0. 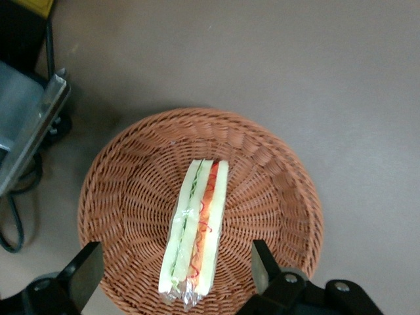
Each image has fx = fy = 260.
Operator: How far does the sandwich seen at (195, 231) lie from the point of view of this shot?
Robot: roughly 25.8 centimeters
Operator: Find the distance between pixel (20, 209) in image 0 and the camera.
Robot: roughly 37.9 centimeters
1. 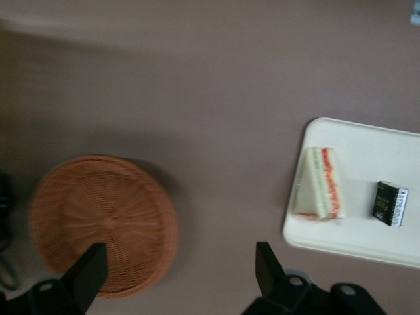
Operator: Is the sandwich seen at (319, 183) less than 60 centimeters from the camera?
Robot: yes
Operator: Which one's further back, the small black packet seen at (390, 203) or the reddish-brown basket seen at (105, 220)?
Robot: the reddish-brown basket
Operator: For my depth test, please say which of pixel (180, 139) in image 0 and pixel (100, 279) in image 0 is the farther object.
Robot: pixel (180, 139) in image 0
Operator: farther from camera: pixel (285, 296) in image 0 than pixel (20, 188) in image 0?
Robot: no
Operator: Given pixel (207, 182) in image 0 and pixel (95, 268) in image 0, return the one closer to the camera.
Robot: pixel (95, 268) in image 0
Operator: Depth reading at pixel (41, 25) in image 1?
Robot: roughly 49.8 centimeters
